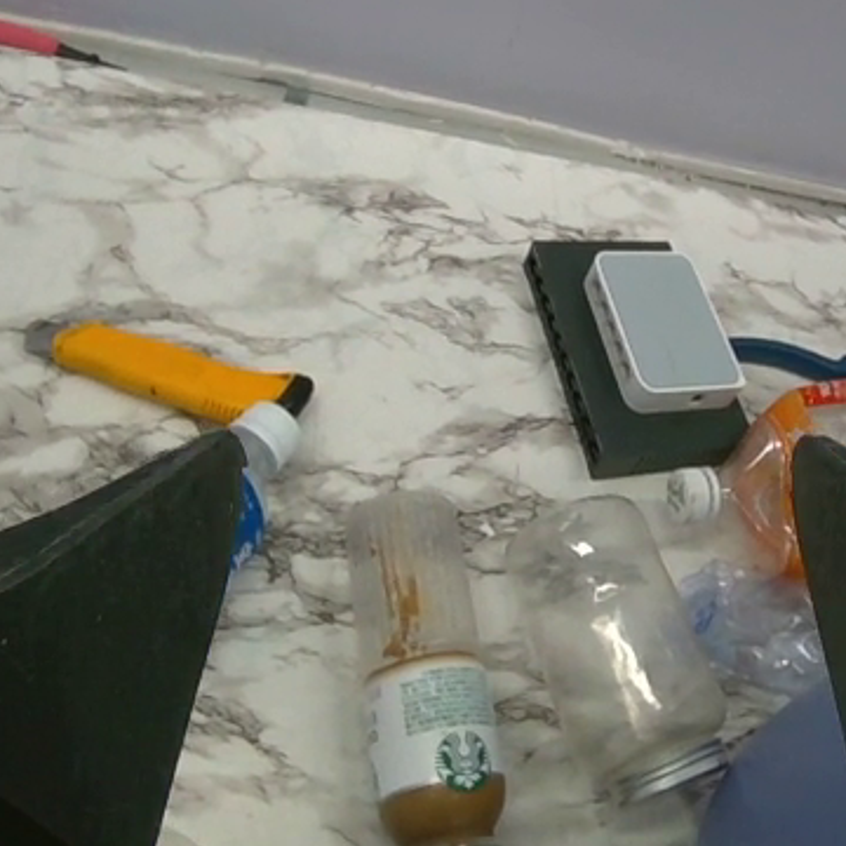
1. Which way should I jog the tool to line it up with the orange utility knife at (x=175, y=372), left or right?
For the orange utility knife at (x=175, y=372), it's left.
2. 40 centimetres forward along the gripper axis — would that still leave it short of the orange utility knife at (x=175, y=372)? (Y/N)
N.
